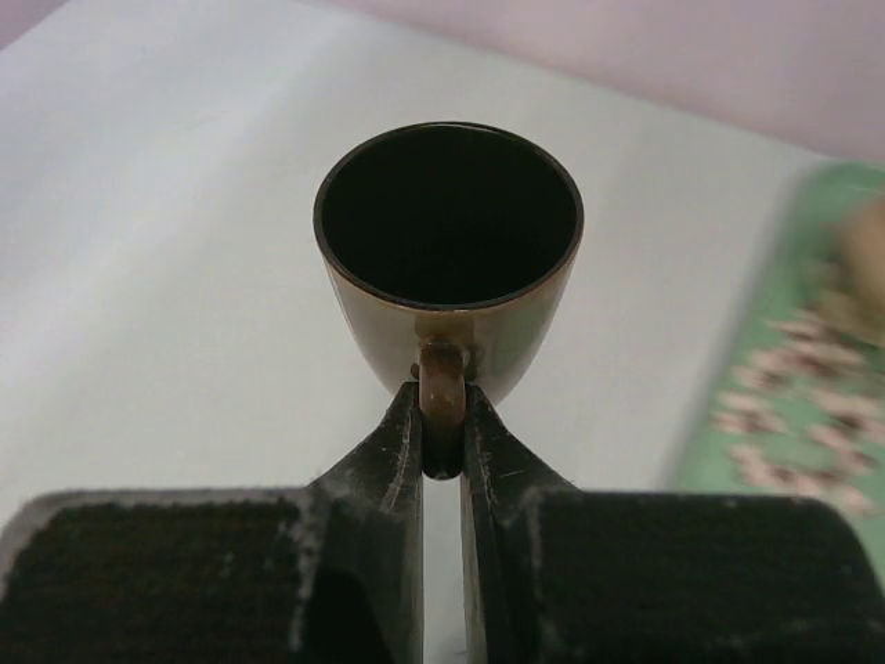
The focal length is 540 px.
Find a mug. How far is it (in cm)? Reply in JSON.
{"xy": [450, 222], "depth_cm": 17.5}
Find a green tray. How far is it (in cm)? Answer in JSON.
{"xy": [791, 425], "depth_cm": 35.4}
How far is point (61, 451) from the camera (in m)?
0.379
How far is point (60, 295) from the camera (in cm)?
44.0
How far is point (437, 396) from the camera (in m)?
0.119
